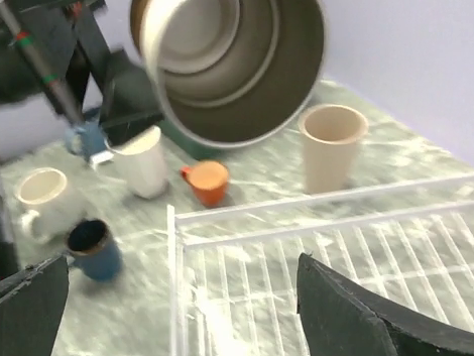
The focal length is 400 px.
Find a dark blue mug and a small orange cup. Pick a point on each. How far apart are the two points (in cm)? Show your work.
Dark blue mug: pixel (91, 245), depth: about 57.8 cm
Small orange cup: pixel (208, 178), depth: about 62.0 cm
Difference across the image: about 20.0 cm
Depth difference = 62.0 - 57.8 = 4.2 cm
Total distance = sqrt(difference across the image^2 + depth difference^2) = sqrt(20.0^2 + 4.2^2) = 20.4 cm
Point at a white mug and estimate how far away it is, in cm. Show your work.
Location: (52, 207)
Edge pixels: (20, 224), (70, 186)
Span in the image = sqrt((70 - 20)^2 + (224 - 186)^2) = 63 px
Real span: about 9.2 cm
Distance = focal length * real span / span in the image = 400 * 9.2 / 63 = 58.4 cm
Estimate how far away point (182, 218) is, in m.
0.498
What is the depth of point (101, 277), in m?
0.575
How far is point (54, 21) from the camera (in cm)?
22.9
